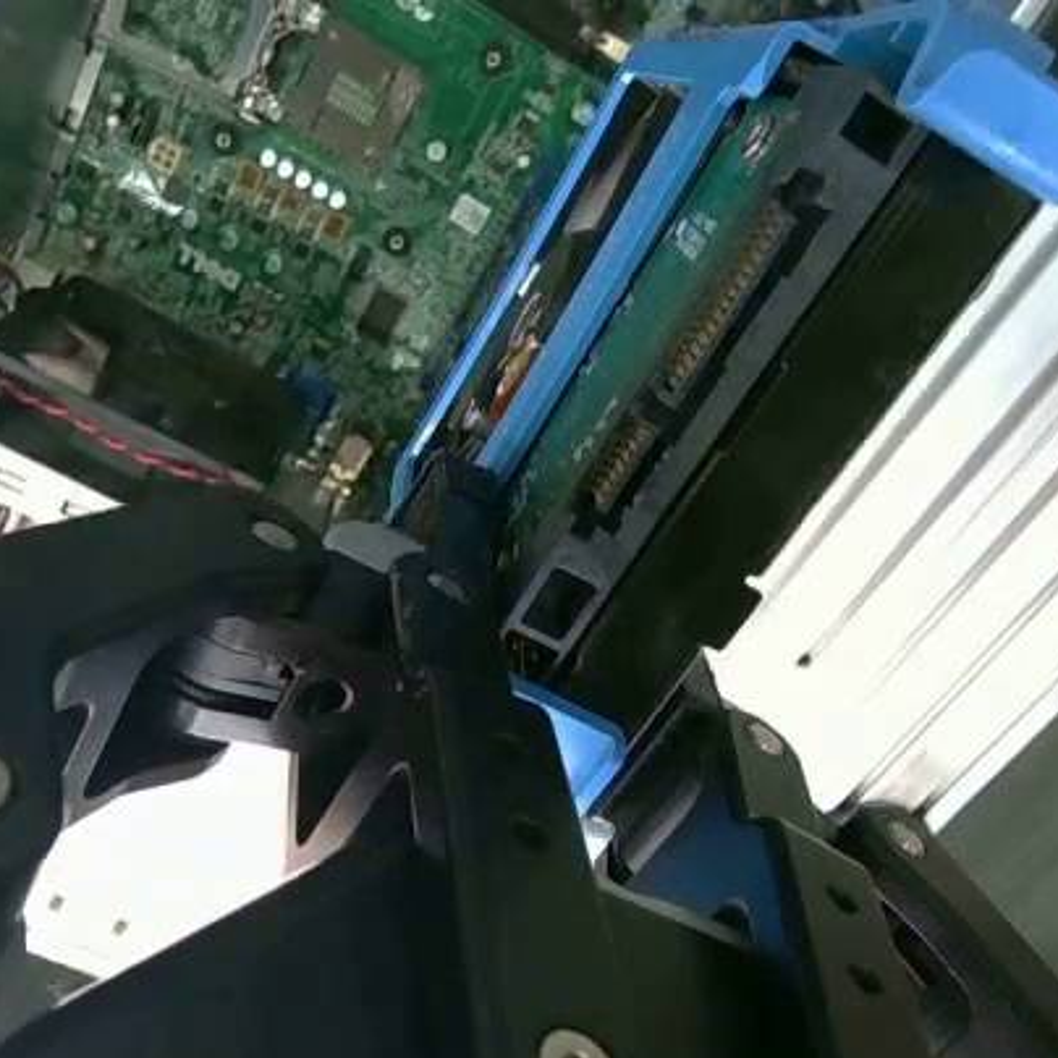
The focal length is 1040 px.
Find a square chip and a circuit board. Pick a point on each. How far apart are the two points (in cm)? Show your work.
Square chip: pixel (357, 92), depth ≈ 38.4 cm
Circuit board: pixel (310, 182), depth ≈ 39.9 cm
Gap across the image ≈ 3.4 cm
Depth gap = 39.9 − 38.4 = 1.5 cm
Distance = √(gap across the image² + depth gap²) = √(3.4² + 1.5²) = 3.7 cm
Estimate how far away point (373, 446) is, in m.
0.442
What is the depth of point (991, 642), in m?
0.529
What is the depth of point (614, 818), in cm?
13.5
